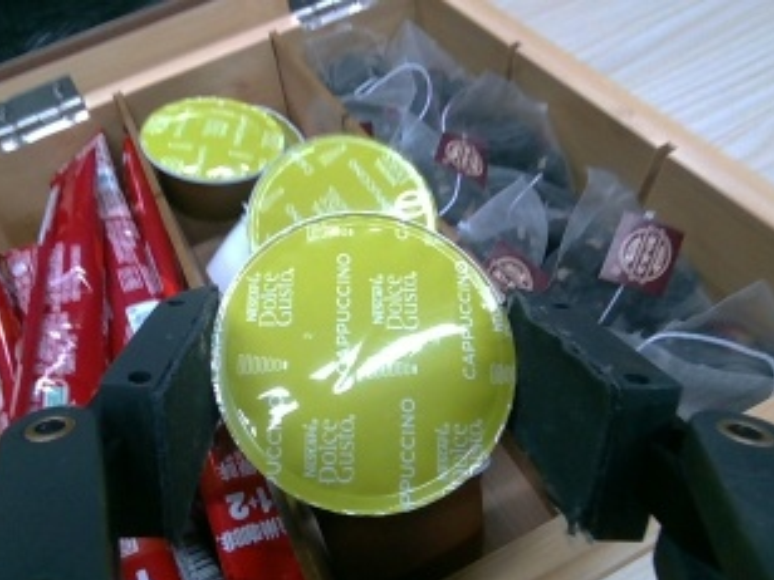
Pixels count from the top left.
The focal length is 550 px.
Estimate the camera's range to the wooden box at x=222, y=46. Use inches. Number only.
9.1
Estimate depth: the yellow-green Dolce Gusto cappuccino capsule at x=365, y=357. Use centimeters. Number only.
8.4
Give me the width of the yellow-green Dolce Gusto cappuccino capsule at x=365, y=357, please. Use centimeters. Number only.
4.8
